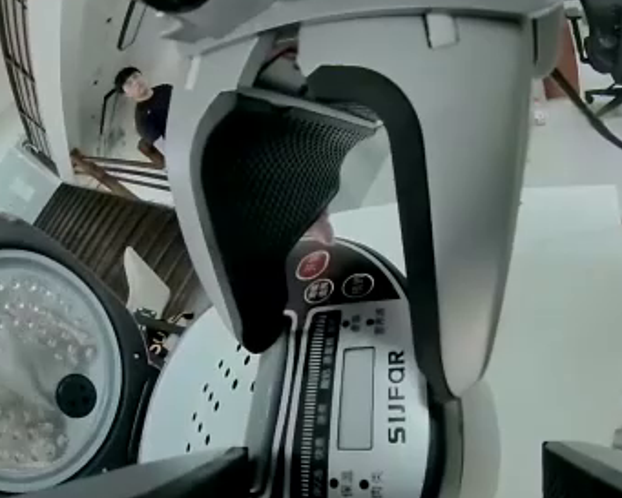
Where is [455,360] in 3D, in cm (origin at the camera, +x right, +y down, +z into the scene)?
(4.4, 3.4, 7.3)

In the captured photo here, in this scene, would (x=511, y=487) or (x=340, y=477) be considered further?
(x=511, y=487)

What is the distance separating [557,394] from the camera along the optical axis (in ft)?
0.50

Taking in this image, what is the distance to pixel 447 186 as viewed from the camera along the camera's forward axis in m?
0.06

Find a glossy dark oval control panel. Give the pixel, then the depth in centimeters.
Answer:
(343, 420), 8.5 centimeters

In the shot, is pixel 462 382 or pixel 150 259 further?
pixel 150 259

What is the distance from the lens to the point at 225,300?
124mm

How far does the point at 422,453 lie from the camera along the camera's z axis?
66mm

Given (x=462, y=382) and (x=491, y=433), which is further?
(x=491, y=433)

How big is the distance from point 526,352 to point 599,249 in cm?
15.5

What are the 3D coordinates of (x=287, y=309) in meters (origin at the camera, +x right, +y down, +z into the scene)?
(-0.012, 0.029, 0.137)

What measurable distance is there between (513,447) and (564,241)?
0.24m

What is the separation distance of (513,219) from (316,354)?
88 mm

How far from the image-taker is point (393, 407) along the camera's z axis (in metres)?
0.08

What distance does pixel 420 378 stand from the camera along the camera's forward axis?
0.275 ft

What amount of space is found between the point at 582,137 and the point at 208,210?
1.96 metres

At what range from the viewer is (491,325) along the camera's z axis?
0.216ft

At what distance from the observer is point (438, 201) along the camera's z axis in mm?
64
